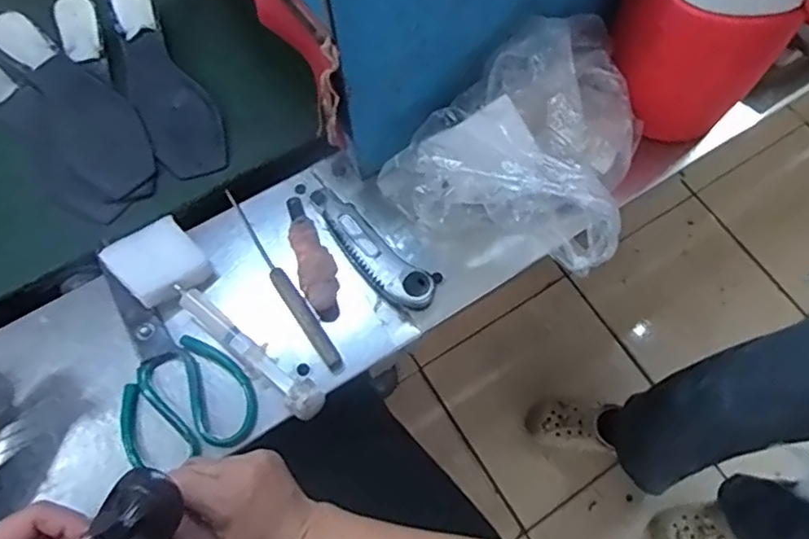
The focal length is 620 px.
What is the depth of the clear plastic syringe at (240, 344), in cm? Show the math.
Edge pixels: (177, 285), (315, 415)
Real size across the line of sight ≈ 15.6 cm
Apparent size = √((315 − 177)² + (415 − 285)²) = 190 px
Depth = focal length × real size ÷ apparent size = 620 × 15.6 ÷ 190 = 50.9 cm
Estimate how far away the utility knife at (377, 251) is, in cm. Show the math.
Edge pixels: (309, 197), (434, 297)
Real size across the line of sight ≈ 14.3 cm
Apparent size = √((434 − 309)² + (297 − 197)²) = 160 px
Depth = focal length × real size ÷ apparent size = 620 × 14.3 ÷ 160 = 55.4 cm
